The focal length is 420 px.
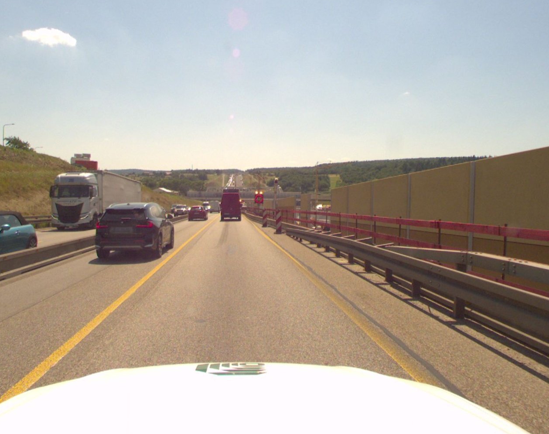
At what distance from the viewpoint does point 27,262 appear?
375 inches

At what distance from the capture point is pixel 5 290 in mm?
7240

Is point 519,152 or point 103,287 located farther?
point 519,152

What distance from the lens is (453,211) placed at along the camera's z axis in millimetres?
16104

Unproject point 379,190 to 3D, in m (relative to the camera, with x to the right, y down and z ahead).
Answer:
(5.47, -1.43, 23.71)

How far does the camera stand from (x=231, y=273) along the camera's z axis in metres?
9.23

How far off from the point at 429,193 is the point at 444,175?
4.44ft

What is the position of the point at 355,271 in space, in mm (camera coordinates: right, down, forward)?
(1707, 1175, 9651)

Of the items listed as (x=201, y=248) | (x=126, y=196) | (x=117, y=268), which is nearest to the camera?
(x=117, y=268)

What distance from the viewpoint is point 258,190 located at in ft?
222

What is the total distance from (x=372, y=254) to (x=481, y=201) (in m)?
7.51

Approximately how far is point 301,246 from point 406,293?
793 centimetres

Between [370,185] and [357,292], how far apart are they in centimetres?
1837

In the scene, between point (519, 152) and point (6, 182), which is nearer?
point (519, 152)

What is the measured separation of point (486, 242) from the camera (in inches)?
556

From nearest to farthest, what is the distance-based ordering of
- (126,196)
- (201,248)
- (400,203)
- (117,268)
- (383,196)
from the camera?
1. (117,268)
2. (201,248)
3. (400,203)
4. (383,196)
5. (126,196)

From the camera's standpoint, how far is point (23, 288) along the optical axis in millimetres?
7400

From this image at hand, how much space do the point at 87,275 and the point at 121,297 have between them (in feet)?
9.13

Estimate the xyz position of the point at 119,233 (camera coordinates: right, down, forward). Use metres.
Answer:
(-4.12, 0.42, 10.71)

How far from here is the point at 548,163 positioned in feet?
37.8

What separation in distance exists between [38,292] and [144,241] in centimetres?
392

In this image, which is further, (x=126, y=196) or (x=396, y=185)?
(x=126, y=196)

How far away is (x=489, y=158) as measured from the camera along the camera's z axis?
13948 mm
